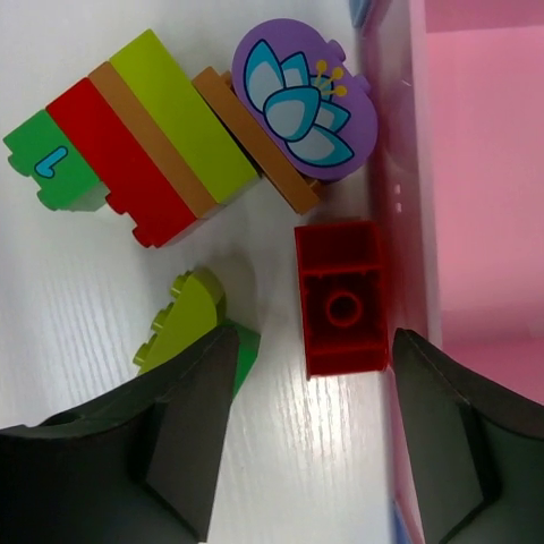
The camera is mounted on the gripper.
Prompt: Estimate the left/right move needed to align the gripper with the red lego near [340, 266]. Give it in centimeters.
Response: 1.1 right

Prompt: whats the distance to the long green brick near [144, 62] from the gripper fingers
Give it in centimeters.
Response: 11.6

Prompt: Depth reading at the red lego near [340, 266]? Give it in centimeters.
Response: 16.5

